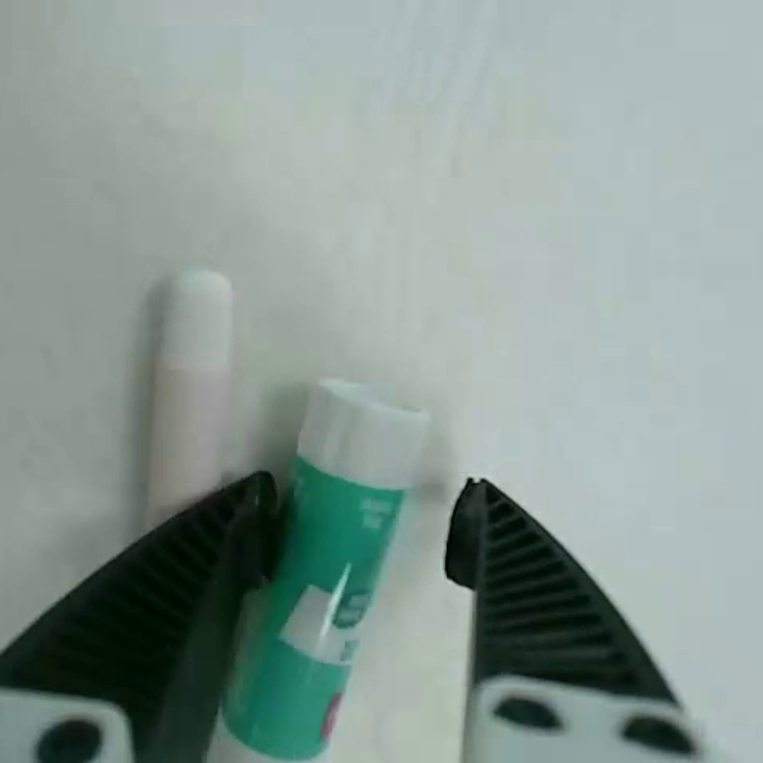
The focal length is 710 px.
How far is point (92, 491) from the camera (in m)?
0.14
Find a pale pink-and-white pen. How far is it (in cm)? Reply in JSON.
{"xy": [191, 383], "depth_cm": 13.3}
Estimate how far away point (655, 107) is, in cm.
14.1
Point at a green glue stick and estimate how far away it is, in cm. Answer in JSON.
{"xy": [334, 574], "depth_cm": 13.1}
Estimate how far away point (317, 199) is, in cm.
13.3
